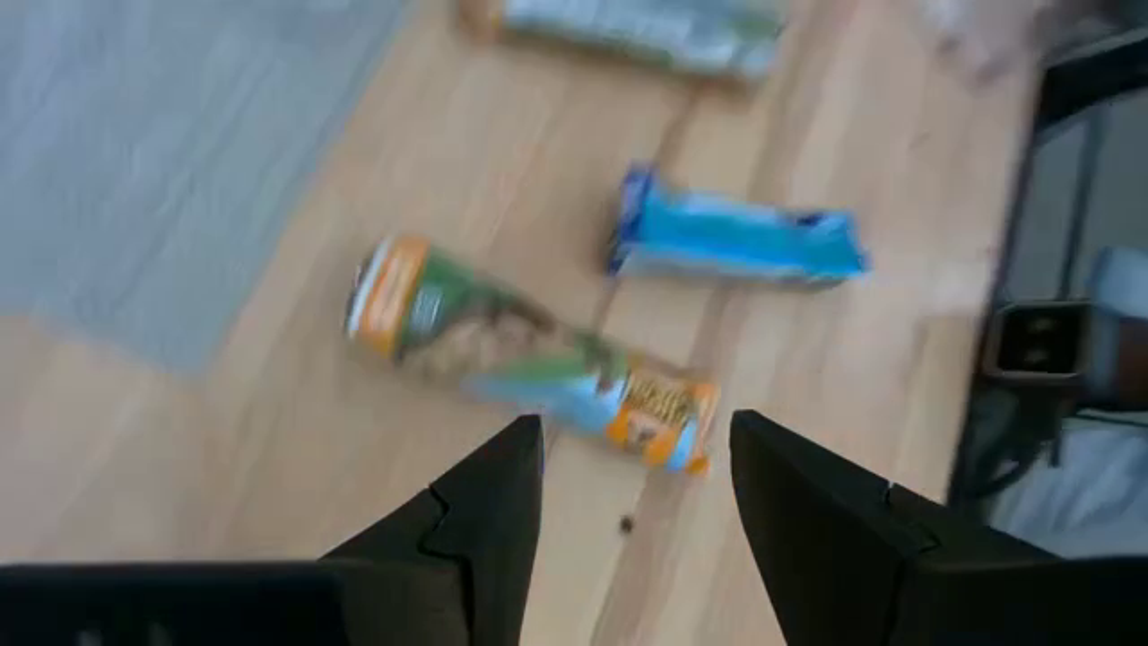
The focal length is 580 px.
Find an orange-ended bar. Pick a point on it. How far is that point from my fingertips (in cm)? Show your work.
Where the fingertips would meet: pixel (632, 430), depth ≈ 11.0 cm
Orange-ended bar: pixel (531, 352), depth ≈ 20.0 cm
Ahead = object depth - fingertip depth = 20.0 - 11.0 = 9.0 cm
Right of the fingertips ≈ -2.6 cm
Down from the fingertips ≈ -1.1 cm
Straight-line distance = √(ahead² + right² + down²) = √(9.0² + (-2.6)² + (-1.1)²) = 9.4 cm
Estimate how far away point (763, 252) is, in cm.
23.7
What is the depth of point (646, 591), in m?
0.232
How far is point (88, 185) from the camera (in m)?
0.159
